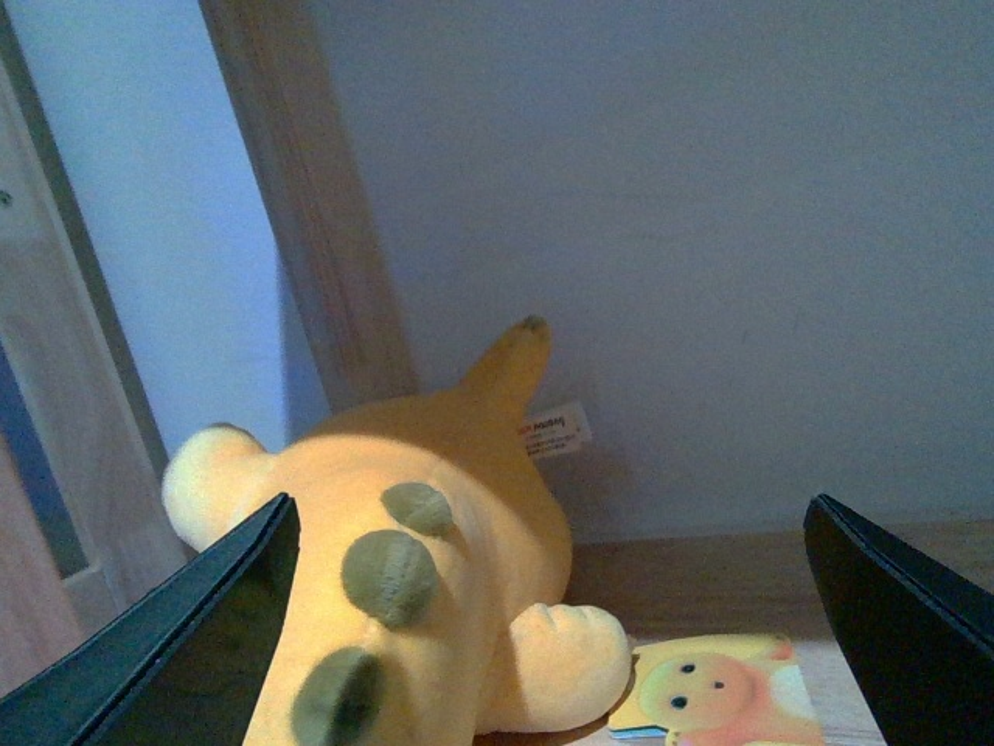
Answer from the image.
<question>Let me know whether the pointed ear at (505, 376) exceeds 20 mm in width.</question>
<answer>Yes.</answer>
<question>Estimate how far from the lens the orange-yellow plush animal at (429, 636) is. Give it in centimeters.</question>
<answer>Its depth is about 15.8 cm.</answer>
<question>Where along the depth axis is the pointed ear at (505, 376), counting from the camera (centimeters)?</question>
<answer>Its depth is about 31.9 cm.</answer>
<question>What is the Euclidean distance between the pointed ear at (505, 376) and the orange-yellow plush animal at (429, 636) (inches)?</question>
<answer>About 6.9 in apart.</answer>
